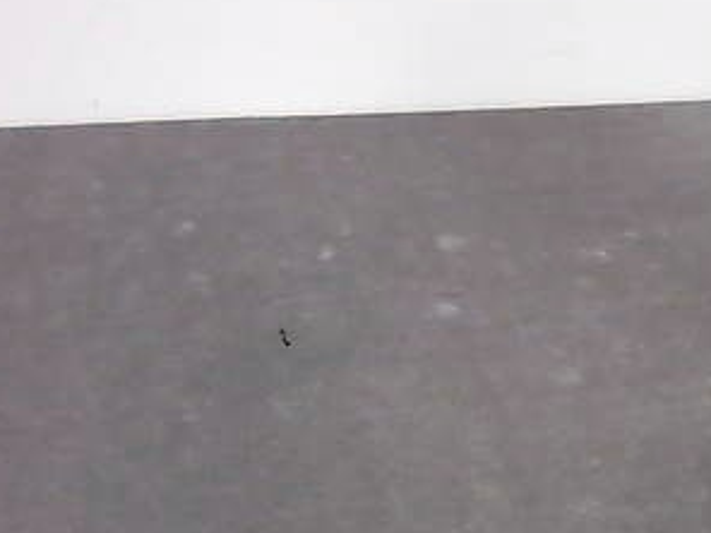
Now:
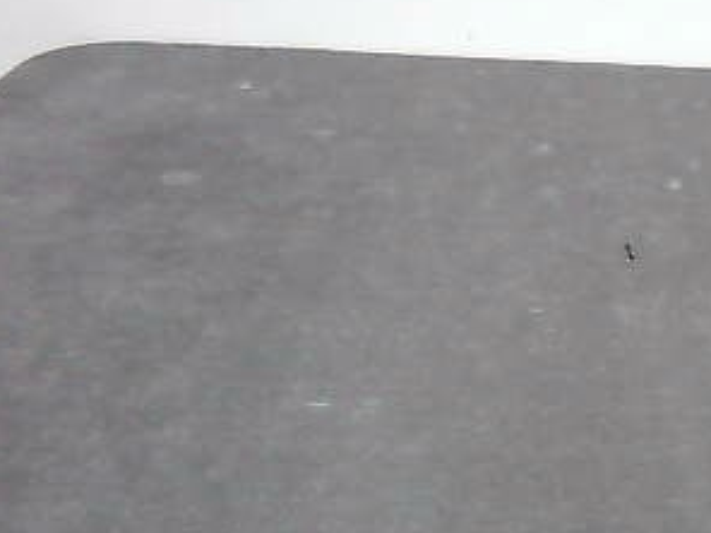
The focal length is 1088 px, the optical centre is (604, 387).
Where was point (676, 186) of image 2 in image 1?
[328, 255]
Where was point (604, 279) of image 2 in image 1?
[260, 372]
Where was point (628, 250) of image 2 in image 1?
[283, 336]
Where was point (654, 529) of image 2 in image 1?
out of view
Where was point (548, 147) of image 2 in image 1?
[193, 225]
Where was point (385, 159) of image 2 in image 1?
[12, 260]
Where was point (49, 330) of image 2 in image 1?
out of view
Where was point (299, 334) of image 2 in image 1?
out of view
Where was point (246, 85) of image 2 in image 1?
out of view
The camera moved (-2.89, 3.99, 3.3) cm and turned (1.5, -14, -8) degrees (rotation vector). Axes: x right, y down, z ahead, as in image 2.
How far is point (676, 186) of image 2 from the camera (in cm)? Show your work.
In image 1: (328, 255)
Lens distortion: small
With the camera's turn undone = (328, 255) rotated by (-1.5, 14, 8) degrees = (617, 270)
Parallax in y = 270 − 186 = 84 px
Pixels from centre = 270 − 387 = -117 px
Depth = (focal length × move down − pixels from centre × move ahead) ÷ parallax = (1088 × 3.99 − (-117) × 3.3) ÷ 84 = (4341.12 − (-386.1)) ÷ 84 = 4727.22 ÷ 84 = 56.3 cm
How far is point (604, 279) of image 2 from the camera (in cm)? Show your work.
In image 1: (260, 372)
Lens distortion: small
With the camera's turn undone = (260, 372) rotated by (-1.5, 14, 8) degrees = (539, 373)
Parallax in y = 373 − 279 = 94 px
Pixels from centre = 373 − 387 = -14 px
Depth = (focal length × move down − pixels from centre × move ahead) ÷ parallax = (1088 × 3.99 − (-14) × 3.3) ÷ 94 = (4341.12 − (-46.2)) ÷ 94 = 4387.32 ÷ 94 = 46.7 cm
